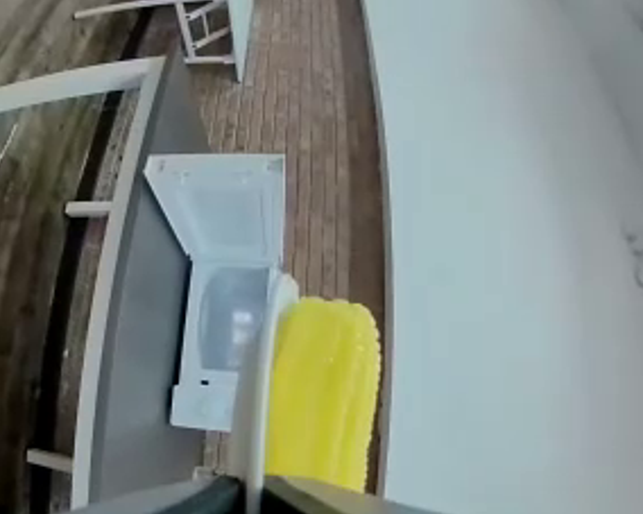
closer one? the surface at (x=345, y=397) / the surface at (x=41, y=338)

the surface at (x=345, y=397)

Less than 200mm from the camera: is that where the corn @ (x=324, y=397) is? True or false?

true

Range to the surface at (x=528, y=374)?

1240mm

Which one's further back, the surface at (x=476, y=485) or the surface at (x=379, y=21)?

the surface at (x=379, y=21)

Tell me the distance from the viewpoint to the surface at (x=252, y=132).

1605mm

